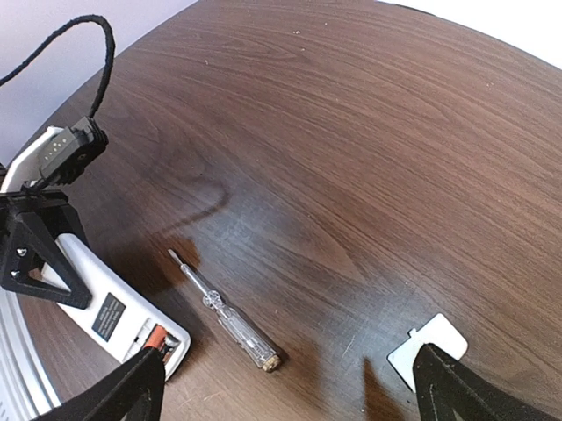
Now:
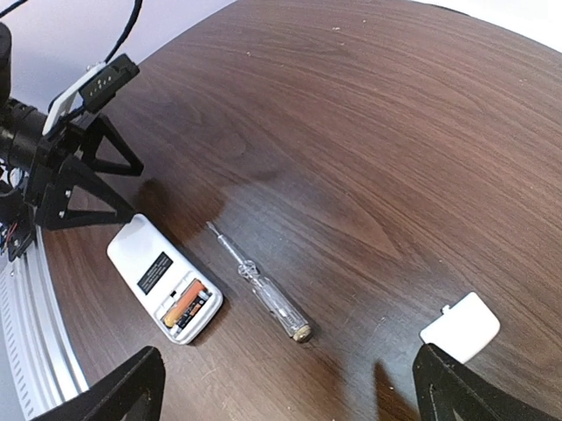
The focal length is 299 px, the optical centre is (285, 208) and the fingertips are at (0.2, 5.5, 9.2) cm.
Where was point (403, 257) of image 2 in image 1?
[368, 281]
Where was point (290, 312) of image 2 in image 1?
[257, 343]
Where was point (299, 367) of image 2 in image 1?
[271, 394]
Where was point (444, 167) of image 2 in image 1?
[409, 183]
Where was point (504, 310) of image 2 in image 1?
[472, 329]
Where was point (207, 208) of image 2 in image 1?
[168, 234]
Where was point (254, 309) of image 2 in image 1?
[222, 339]
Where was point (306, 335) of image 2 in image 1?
[275, 365]
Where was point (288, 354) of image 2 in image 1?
[259, 383]
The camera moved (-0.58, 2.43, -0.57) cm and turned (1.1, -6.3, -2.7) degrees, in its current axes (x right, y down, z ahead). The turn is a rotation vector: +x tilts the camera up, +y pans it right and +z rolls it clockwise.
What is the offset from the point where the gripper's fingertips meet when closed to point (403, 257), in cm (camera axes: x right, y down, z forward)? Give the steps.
In image 1: (368, 281)
Lens distortion: small
Corrected for the turn = (368, 281) rotated by (-1.1, 6.3, 2.7) degrees = (401, 295)
Parallax in y = 295 − 257 = 38 px
Pixels from centre = 295 − 208 = 87 px
Depth = (focal length × move down − pixels from centre × move ahead) / parallax = (299 × 2.43 − 87 × (-0.57)) / 38 = (726.57 − (-49.59)) / 38 = 776.16 / 38 = 20.4 cm
Right of the camera ≈ 8.6 cm
Down from the camera ≈ 3.6 cm
Offset = (right, down, depth) − fingertips = (8.6, 3.6, 20.4) − (0.2, 5.5, 9.2) = (8.4, -1.9, 11.2) cm
Is that point where the fingertips would close? no
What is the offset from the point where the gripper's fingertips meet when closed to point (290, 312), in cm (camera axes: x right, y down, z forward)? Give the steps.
In image 1: (257, 343)
Lens distortion: too large to triangulate
Depth ≈ 19.0 cm
Right of the camera ≈ 0.3 cm
Down from the camera ≈ 6.9 cm
Offset = (right, down, depth) − fingertips = (0.3, 6.9, 19.0) − (0.2, 5.5, 9.2) = (0.1, 1.4, 9.8) cm
Is that point where the fingertips would close? no
